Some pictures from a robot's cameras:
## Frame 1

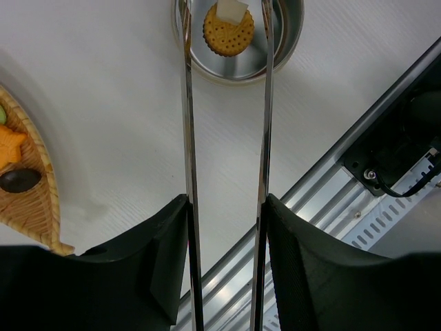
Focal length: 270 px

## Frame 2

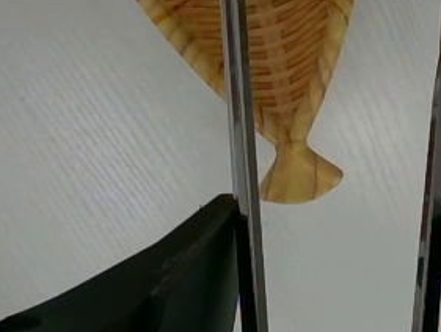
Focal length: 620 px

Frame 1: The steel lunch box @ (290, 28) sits 251 mm from the camera.
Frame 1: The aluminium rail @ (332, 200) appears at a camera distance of 328 mm.
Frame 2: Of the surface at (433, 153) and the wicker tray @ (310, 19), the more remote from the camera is the surface at (433, 153).
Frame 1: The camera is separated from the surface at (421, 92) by 286 mm.
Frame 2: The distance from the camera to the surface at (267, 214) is 288 mm.
